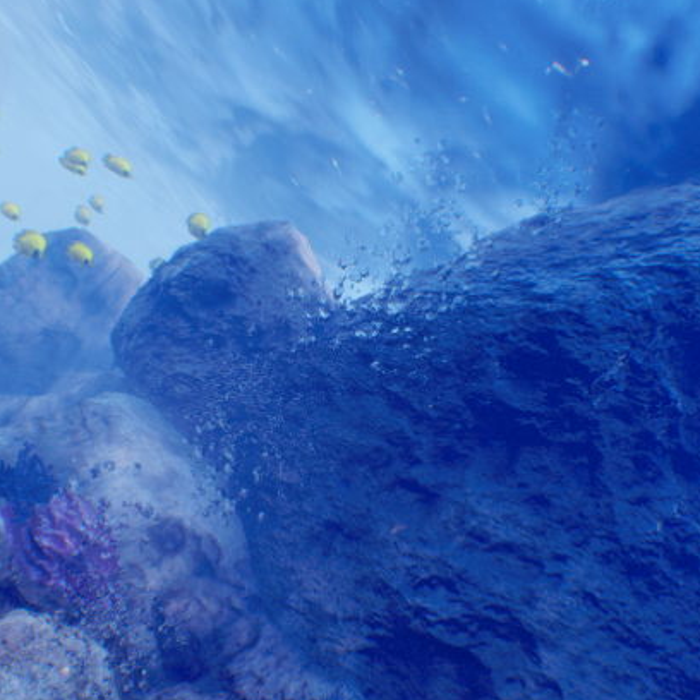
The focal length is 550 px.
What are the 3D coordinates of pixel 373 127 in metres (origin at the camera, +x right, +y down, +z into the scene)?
(0.51, -5.22, 13.57)

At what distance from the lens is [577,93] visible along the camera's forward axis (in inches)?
354

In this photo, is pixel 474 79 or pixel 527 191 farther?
pixel 527 191

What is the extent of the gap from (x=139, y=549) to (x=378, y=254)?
1453 centimetres

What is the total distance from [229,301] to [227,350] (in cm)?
87

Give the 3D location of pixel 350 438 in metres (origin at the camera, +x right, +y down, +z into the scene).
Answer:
(0.00, 1.20, 7.24)

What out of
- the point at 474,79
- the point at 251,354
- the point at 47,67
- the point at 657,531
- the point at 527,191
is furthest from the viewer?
the point at 47,67

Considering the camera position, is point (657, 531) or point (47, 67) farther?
point (47, 67)

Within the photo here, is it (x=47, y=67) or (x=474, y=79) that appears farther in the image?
(x=47, y=67)

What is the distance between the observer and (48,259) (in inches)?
467

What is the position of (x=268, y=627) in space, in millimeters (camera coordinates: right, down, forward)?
(-971, 3289, 6213)

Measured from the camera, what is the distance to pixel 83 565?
17.8 ft

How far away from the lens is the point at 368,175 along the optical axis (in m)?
15.5

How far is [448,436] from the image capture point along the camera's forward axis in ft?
23.3

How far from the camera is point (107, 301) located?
12.3 meters

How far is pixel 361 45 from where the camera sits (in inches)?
458

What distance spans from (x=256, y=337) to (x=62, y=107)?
123 feet

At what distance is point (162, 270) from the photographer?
9020 millimetres

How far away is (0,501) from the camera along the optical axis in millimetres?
5616

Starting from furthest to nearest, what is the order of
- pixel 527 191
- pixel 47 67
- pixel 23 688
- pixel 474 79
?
1. pixel 47 67
2. pixel 527 191
3. pixel 474 79
4. pixel 23 688

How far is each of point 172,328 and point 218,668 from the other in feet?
16.0

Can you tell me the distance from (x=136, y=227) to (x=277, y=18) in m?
50.5

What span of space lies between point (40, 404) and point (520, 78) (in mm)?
9484
